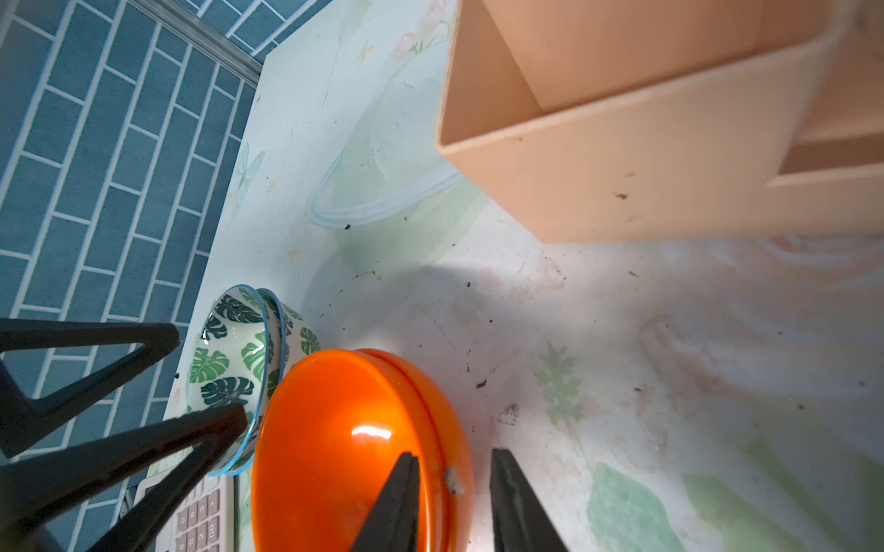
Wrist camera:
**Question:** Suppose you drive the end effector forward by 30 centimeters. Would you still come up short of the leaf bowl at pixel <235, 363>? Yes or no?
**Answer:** No

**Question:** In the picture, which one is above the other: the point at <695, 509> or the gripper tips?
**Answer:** The gripper tips

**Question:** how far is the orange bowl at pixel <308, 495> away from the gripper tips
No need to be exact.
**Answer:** ~11 centimeters

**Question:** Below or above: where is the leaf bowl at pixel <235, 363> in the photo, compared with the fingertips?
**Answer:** Above

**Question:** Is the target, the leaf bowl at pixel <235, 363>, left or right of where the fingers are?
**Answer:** Left

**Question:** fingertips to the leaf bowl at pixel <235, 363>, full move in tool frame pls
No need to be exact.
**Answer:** Left by 19 centimeters, down by 9 centimeters, forward by 15 centimeters

